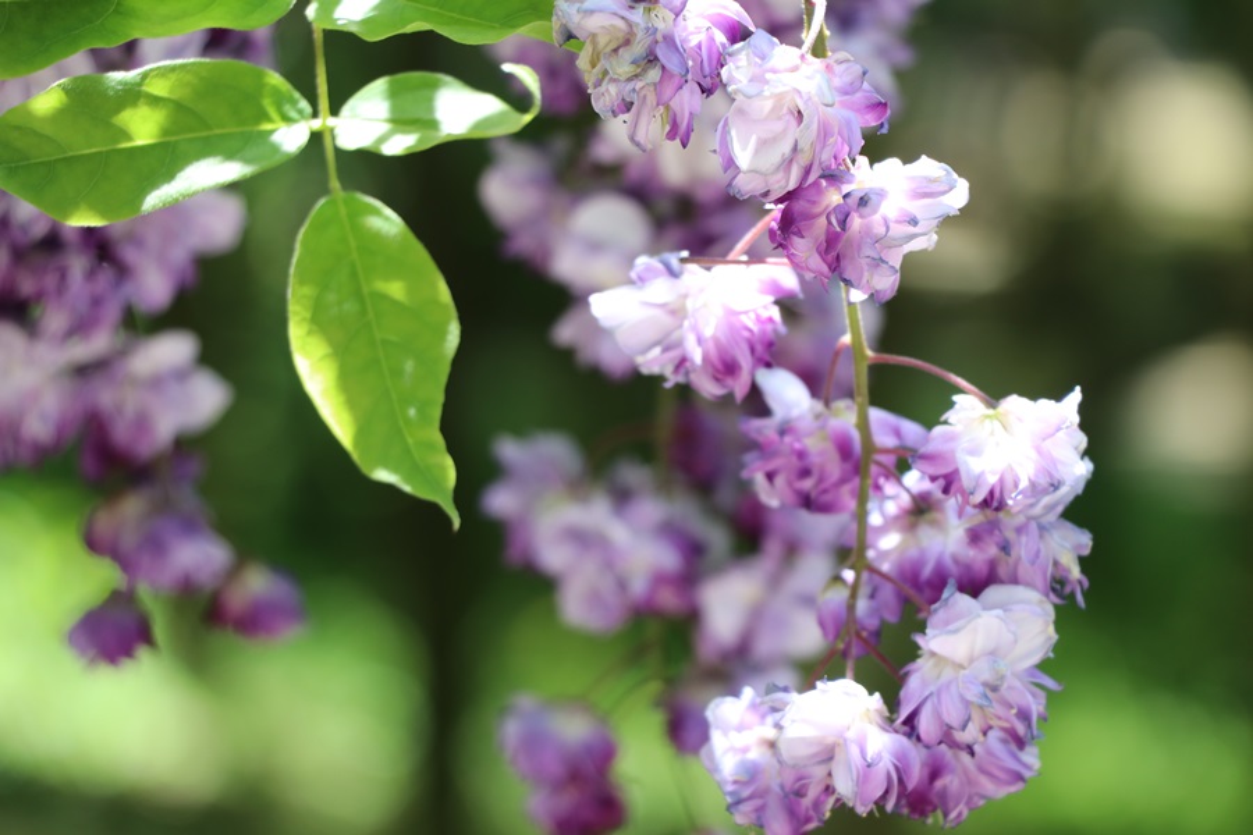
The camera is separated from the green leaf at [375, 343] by 0.277 m.
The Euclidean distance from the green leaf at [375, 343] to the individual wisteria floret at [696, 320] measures 0.043 m.
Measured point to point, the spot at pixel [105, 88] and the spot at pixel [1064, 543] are 0.135 m apart.
